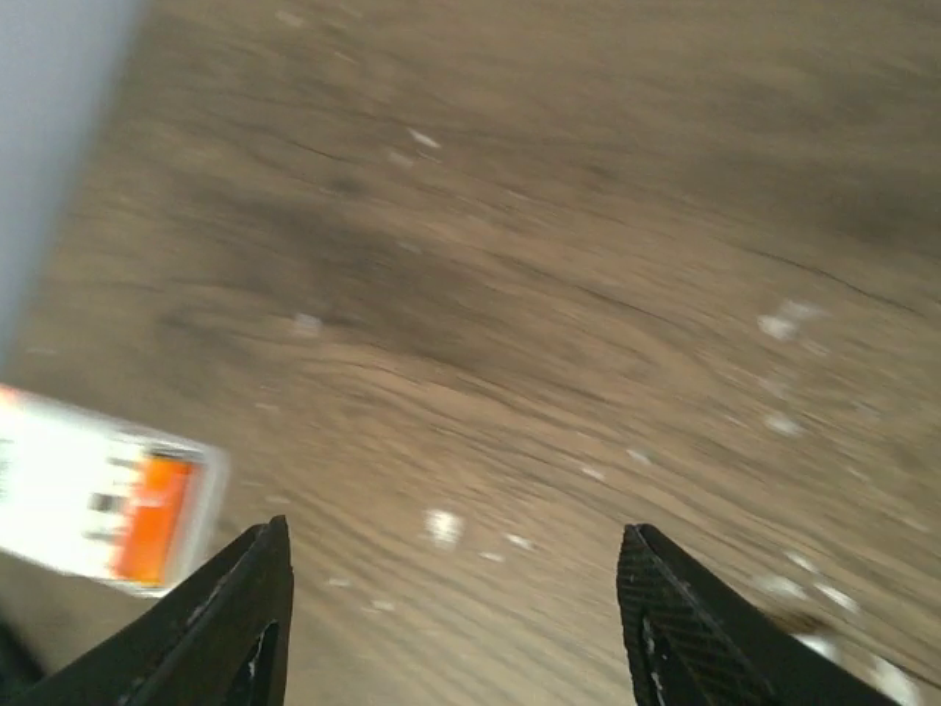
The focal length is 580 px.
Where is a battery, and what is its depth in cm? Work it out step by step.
Location: (109, 500)
Opposite edges: (73, 574), (118, 420)
Size in pixels = sqrt((118 - 73)**2 + (574 - 420)**2) = 160 px
Physical size ~ 5.3 cm
Distance from the camera = focal length * physical size / size in pixels = 580 * 5.3 / 160 = 19.2 cm
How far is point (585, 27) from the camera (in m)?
0.324
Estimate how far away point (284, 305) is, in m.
0.392
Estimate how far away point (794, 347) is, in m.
0.249
